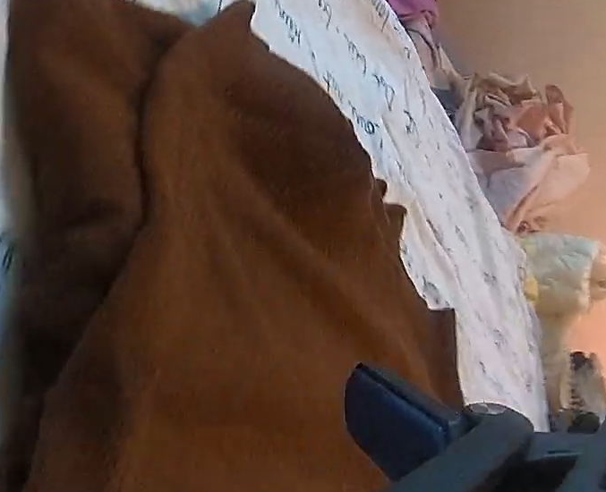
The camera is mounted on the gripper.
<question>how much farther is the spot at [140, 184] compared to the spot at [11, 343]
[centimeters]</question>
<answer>approx. 3.5 centimeters</answer>
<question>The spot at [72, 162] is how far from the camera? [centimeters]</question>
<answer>approx. 17.4 centimeters</answer>
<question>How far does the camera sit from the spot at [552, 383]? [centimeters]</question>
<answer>approx. 106.0 centimeters</answer>
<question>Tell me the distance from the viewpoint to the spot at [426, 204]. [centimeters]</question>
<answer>approx. 60.4 centimeters</answer>
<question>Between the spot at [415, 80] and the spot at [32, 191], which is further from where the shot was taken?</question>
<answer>the spot at [415, 80]</answer>
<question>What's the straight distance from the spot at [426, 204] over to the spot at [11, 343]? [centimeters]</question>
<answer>approx. 49.0 centimeters</answer>
